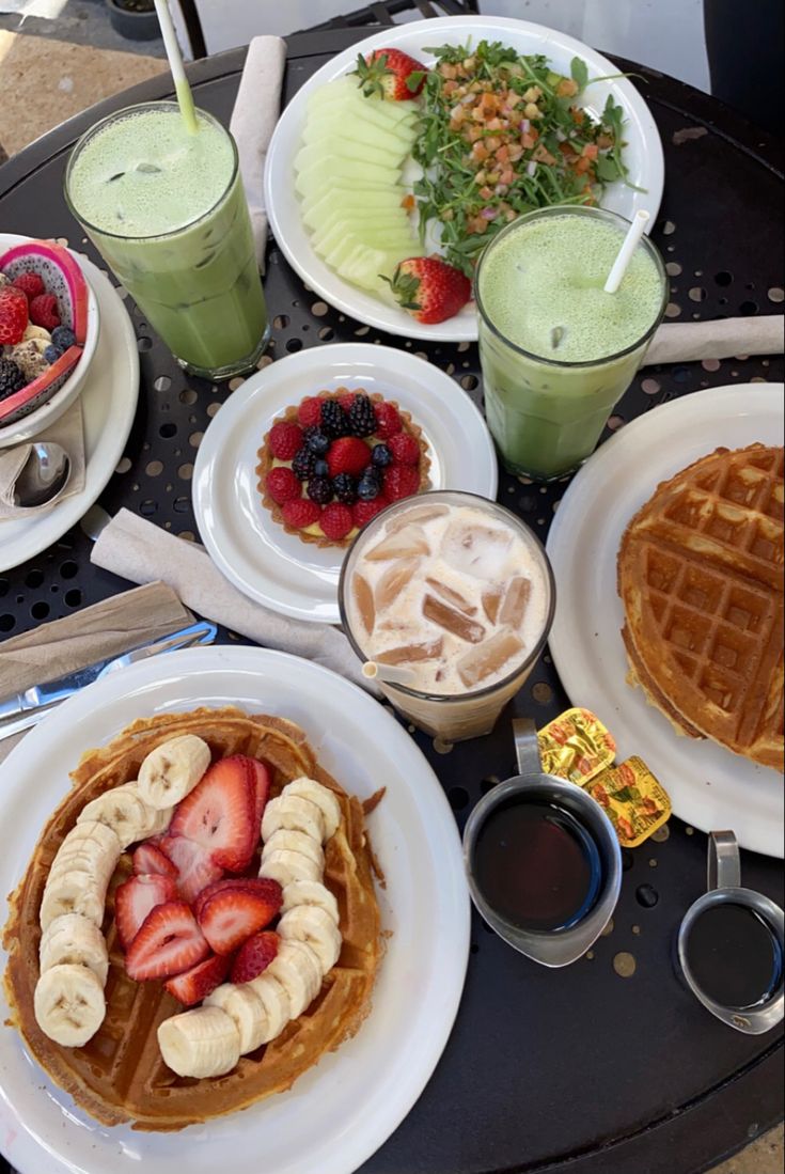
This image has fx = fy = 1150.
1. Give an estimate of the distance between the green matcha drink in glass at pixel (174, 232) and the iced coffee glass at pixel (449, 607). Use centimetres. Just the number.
23.7
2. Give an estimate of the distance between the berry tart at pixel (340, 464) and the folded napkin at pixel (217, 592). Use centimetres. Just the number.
9.6
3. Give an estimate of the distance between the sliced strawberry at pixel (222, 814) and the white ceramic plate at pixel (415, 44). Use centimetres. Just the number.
49.9
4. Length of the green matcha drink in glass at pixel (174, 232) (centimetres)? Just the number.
15.1
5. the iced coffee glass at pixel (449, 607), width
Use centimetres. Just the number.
10.0
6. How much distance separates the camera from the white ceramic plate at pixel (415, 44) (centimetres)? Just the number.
73.2
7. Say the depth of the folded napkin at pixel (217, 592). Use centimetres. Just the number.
62.1
